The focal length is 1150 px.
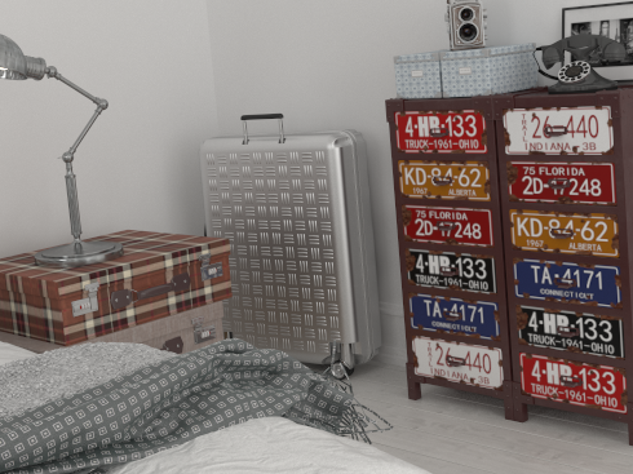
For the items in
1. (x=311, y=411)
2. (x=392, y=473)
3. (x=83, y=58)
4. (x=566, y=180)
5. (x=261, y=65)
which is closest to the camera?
(x=392, y=473)

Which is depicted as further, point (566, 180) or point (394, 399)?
point (394, 399)

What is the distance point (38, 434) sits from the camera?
65.8 inches

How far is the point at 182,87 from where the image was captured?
4288 mm

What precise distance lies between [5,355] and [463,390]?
153 cm

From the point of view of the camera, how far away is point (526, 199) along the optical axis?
3229 mm

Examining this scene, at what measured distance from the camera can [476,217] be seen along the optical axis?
11.0 feet

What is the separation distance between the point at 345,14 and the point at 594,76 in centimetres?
105

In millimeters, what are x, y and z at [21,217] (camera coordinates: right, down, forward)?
(-997, -64, 3797)

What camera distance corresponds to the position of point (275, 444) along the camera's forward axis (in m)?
1.79

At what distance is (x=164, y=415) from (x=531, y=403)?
5.66ft

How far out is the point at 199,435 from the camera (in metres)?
1.82

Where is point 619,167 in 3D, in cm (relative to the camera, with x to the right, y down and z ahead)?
(76, -18, 303)

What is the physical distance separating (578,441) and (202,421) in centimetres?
165

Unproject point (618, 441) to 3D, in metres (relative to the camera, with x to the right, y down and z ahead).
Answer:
(0.79, 0.54, 3.19)

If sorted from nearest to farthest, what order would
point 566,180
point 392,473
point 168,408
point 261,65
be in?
1. point 392,473
2. point 168,408
3. point 566,180
4. point 261,65

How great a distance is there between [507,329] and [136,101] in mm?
1609

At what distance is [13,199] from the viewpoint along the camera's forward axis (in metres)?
3.77

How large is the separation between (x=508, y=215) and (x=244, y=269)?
1084 millimetres

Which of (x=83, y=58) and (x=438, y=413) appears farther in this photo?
(x=83, y=58)

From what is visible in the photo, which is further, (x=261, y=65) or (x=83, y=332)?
(x=261, y=65)

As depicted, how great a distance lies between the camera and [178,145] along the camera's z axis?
429 cm

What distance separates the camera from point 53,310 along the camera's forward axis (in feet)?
10.3
